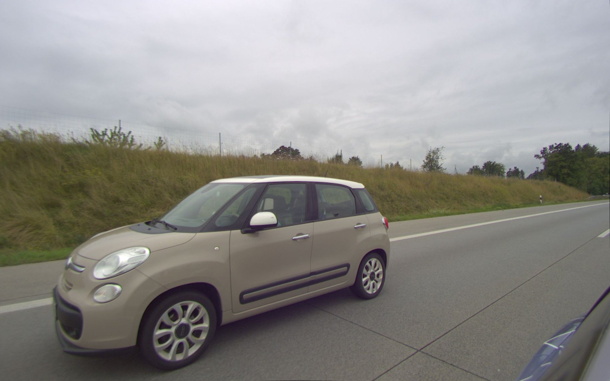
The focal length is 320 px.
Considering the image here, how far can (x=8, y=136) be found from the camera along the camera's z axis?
37.5 ft

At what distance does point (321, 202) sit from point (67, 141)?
13.4 m

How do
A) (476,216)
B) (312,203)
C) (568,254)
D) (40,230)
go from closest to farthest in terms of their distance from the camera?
(312,203) < (568,254) < (40,230) < (476,216)

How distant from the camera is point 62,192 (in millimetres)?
10878

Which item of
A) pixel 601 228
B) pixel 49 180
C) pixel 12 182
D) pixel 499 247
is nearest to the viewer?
pixel 499 247

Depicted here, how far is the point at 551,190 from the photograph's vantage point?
53452mm

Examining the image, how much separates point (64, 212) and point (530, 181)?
64.1 meters

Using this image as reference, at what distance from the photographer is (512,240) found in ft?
29.6

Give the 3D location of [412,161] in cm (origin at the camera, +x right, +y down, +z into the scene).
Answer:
(1096, -238, 3104)

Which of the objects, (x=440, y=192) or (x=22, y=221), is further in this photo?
(x=440, y=192)

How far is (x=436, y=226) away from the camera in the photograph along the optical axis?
1224 centimetres

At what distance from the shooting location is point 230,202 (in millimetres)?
4520

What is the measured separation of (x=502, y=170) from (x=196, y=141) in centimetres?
4789

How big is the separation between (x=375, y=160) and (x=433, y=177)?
20.6ft

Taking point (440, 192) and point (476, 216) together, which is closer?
point (476, 216)

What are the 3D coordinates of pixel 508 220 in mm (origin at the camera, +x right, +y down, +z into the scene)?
(9675, 1532, 14717)

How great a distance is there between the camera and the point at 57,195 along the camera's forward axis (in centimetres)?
1062

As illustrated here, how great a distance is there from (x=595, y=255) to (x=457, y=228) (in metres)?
4.84

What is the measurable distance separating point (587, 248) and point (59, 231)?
47.5 feet

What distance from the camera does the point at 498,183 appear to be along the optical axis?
41270 millimetres

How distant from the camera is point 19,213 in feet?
30.9

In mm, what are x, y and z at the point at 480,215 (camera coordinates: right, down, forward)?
(9823, 1527, 17256)

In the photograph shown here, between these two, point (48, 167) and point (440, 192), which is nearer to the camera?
point (48, 167)
